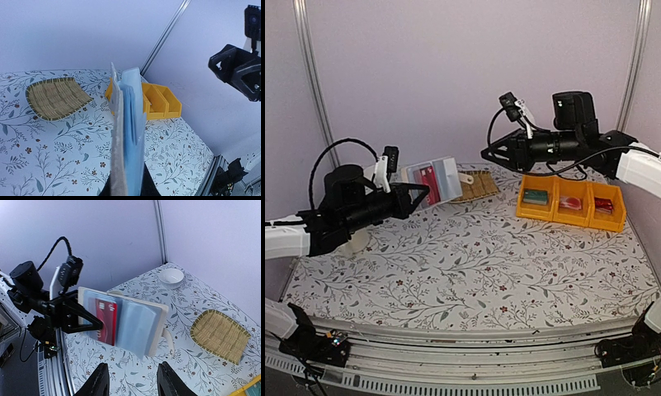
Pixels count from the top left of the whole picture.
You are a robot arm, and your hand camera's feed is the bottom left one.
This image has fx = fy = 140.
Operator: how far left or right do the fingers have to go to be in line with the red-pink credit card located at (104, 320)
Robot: left: 1.8 inches
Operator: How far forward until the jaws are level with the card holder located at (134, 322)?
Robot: 4.6 inches
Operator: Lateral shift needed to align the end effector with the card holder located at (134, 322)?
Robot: right: 0.2 inches
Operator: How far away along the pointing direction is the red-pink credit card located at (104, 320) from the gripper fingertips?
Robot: 5.1 inches
